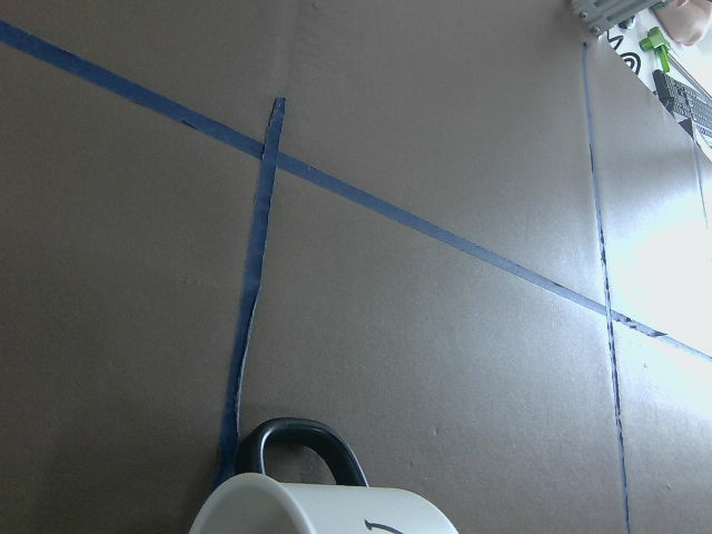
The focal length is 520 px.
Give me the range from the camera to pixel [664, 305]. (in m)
approximately 0.622 m

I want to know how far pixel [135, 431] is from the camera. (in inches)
approximately 8.5 in

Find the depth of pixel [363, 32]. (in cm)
approximately 36.1 cm

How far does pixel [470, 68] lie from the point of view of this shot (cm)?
approximately 44.8 cm

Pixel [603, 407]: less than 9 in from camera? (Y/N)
N

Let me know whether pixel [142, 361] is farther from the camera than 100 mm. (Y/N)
Y

